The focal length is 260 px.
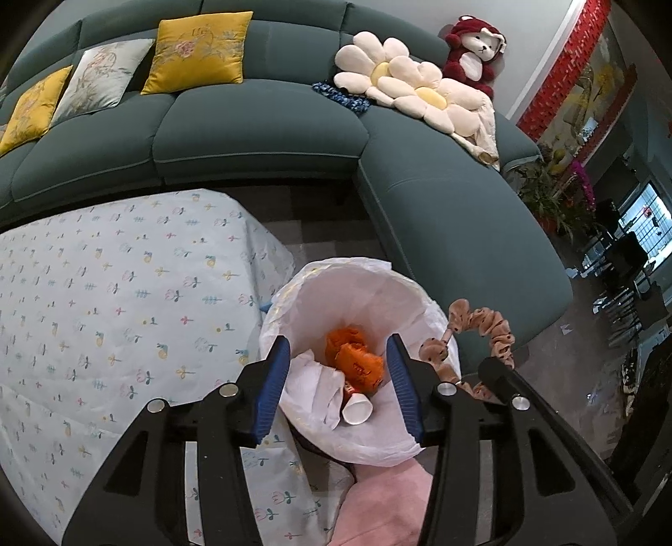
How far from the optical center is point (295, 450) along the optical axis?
227 mm

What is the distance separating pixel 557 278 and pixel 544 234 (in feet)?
0.665

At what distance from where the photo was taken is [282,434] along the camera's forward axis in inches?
9.00

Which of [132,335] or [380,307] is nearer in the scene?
[132,335]

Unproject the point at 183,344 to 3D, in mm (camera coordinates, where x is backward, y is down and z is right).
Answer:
(-248, 81, -173)

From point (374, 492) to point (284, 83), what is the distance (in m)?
1.232

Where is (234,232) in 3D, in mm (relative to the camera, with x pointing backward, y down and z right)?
(-351, -58, -148)

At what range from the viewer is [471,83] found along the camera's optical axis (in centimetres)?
113.7

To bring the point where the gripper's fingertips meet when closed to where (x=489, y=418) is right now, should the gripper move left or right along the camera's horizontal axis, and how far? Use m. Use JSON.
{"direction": "right", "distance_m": 0.052}

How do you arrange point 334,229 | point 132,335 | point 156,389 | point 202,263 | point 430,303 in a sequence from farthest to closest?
point 334,229
point 430,303
point 202,263
point 132,335
point 156,389

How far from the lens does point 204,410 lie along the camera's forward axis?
6.5 cm

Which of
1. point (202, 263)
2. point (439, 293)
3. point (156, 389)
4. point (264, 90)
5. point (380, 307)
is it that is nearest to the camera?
point (156, 389)

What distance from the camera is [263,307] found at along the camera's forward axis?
311 millimetres

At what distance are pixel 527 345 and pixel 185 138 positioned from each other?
1.657 m

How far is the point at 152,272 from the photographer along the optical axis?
0.279 m

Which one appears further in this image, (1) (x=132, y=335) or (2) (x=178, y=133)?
(2) (x=178, y=133)

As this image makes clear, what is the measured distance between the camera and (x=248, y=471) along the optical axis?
0.194 m

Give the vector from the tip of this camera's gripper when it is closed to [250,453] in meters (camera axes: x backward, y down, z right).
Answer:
(-0.075, 0.149, -0.087)

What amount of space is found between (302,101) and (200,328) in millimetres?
834

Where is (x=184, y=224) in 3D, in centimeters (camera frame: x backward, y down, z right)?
(-33.4, -7.3, -22.8)

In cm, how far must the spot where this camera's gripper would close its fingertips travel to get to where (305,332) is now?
30.4

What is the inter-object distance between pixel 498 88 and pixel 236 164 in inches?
64.81

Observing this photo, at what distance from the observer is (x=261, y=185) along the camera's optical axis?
1.053m

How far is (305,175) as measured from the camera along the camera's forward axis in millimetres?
854

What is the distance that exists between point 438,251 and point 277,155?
0.541 metres

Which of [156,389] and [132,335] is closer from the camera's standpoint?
[156,389]

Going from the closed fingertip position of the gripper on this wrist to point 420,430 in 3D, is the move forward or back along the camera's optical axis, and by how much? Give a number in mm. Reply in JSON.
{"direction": "back", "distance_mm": 62}
